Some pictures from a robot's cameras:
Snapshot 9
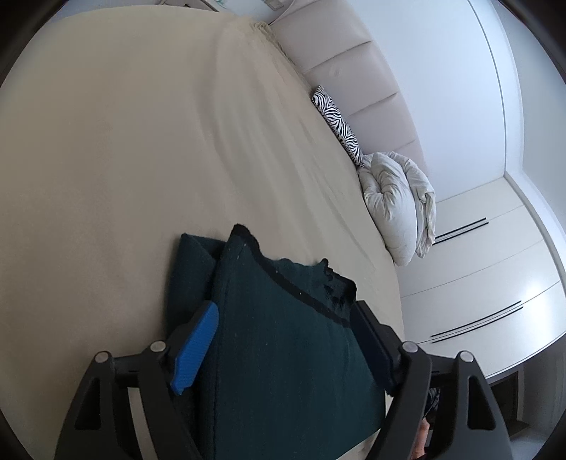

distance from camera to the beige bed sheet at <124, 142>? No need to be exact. 11 centimetres
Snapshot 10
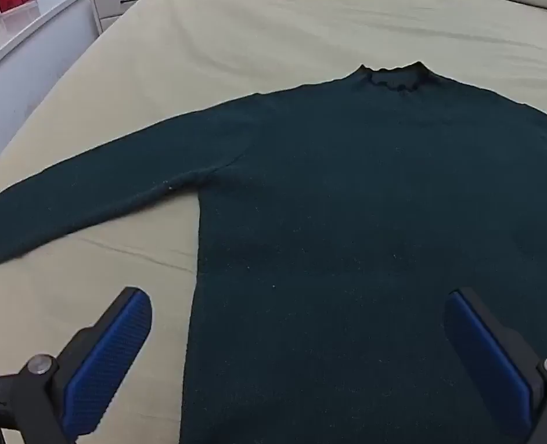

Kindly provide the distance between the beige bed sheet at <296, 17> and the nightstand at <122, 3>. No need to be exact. 129 centimetres
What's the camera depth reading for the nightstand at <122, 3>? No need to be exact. 137 centimetres
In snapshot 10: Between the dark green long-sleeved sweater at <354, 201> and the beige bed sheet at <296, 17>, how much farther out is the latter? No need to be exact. 30 centimetres
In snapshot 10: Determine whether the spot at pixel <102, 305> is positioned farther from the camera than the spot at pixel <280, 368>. yes
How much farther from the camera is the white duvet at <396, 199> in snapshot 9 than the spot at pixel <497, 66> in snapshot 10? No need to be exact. 43 centimetres
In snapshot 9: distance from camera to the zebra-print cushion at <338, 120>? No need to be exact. 103 centimetres
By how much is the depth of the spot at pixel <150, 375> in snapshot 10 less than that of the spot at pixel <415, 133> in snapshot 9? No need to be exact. 99 centimetres
